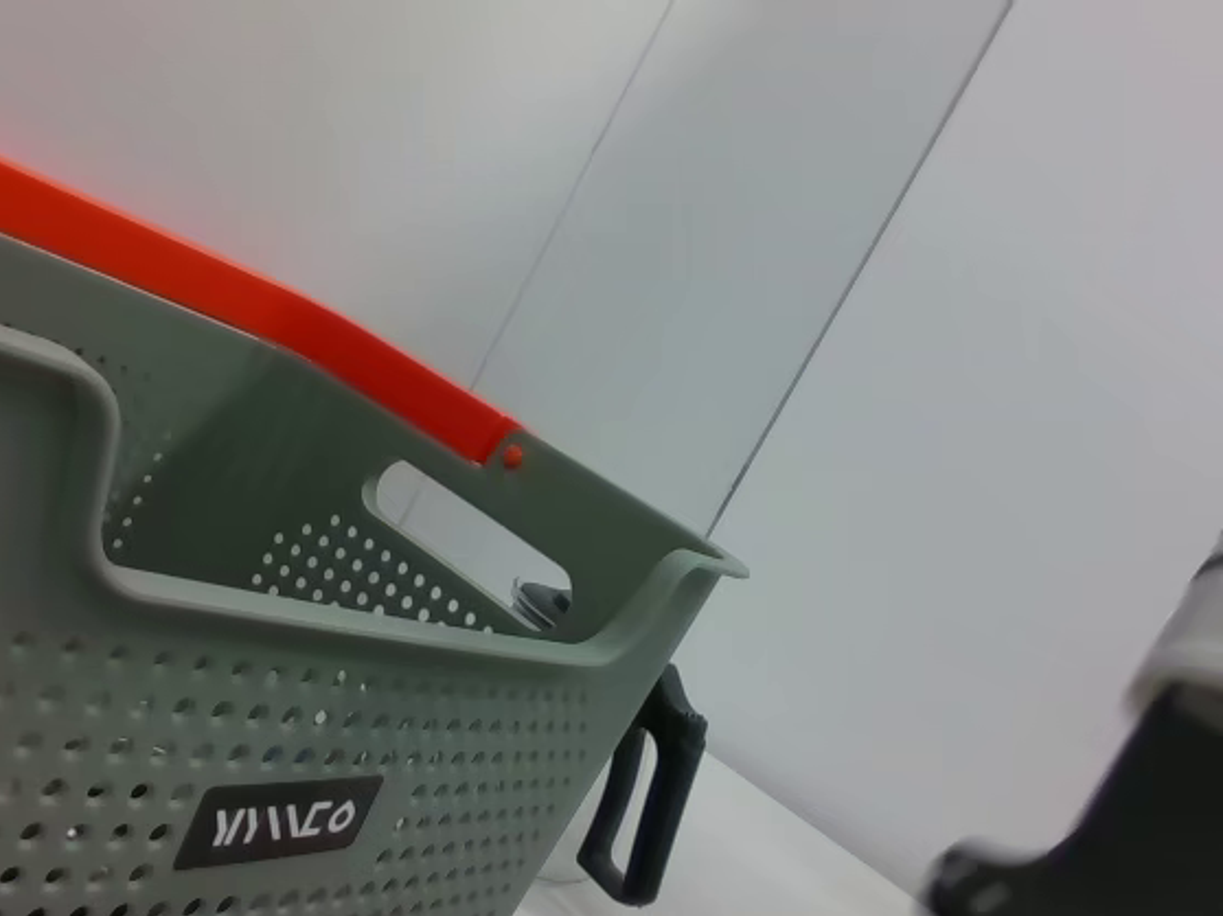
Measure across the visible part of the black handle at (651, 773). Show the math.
Physical size ~ 9.8 cm
Endpoints: (611, 895), (681, 685)
Apparent size = sqrt((681 - 611)**2 + (895 - 685)**2) = 221 px
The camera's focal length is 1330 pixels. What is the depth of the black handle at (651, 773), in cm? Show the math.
Depth = focal length * physical size / apparent size = 1330 * 9.8 / 221 = 59.0 cm
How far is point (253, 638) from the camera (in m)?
0.27
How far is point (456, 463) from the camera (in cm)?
52.2
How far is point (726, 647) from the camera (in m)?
1.00
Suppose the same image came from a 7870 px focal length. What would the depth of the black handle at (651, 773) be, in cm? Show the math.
Depth = focal length * physical size / apparent size = 7870 * 9.8 / 221 = 349.0 cm
